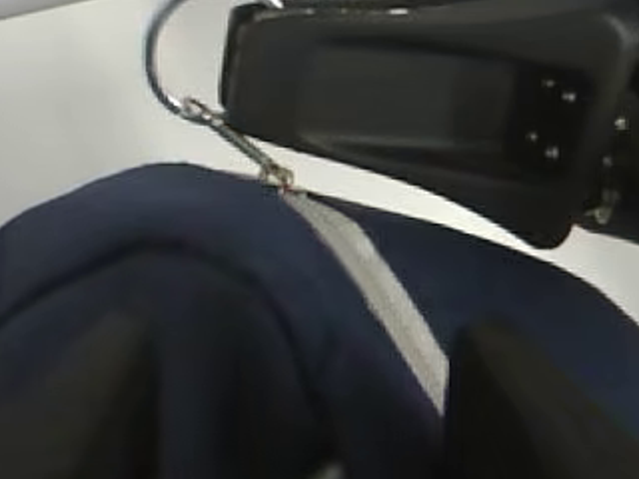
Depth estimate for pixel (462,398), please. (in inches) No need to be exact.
4 in
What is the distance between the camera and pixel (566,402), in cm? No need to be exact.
10 cm
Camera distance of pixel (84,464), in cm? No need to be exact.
8 cm
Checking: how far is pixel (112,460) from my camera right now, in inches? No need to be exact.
4 in
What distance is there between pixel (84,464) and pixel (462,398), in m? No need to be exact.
0.04 m
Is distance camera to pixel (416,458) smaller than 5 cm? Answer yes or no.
no
